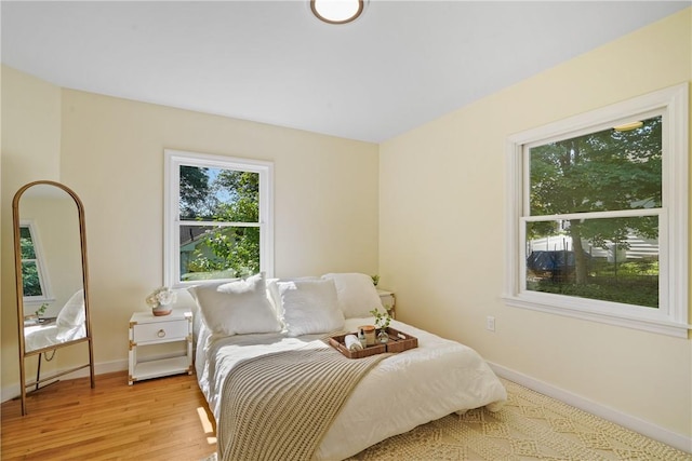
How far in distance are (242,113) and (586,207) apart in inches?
125

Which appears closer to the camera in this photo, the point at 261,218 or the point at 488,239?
the point at 488,239

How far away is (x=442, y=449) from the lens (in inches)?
74.5

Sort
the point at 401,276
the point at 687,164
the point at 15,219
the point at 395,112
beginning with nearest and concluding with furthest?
1. the point at 687,164
2. the point at 15,219
3. the point at 395,112
4. the point at 401,276

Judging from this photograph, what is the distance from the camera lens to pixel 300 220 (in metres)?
3.86

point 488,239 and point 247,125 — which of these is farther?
point 247,125

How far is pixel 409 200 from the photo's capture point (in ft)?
12.9

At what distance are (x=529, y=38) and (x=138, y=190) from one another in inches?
134

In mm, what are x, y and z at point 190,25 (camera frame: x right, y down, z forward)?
(-945, -1252, 1989)

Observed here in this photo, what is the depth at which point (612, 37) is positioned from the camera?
2.13 metres

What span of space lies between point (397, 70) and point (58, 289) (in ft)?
10.5

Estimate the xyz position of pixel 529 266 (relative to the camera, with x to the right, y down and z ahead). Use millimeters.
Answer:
(1564, 305, 2787)

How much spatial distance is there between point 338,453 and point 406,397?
476 millimetres

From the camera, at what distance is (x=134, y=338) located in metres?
2.75

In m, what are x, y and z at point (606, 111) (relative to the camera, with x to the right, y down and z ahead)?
(1.76, -0.81, 2.21)

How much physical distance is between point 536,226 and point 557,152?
1.99 feet

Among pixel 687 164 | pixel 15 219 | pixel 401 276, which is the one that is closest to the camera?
pixel 687 164

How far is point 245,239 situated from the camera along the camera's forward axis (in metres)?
3.63

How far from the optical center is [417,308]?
12.3 feet

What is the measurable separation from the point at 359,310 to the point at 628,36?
2866mm

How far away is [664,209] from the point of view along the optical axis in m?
1.98

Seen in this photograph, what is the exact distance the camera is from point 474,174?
312 centimetres

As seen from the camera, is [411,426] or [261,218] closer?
[411,426]
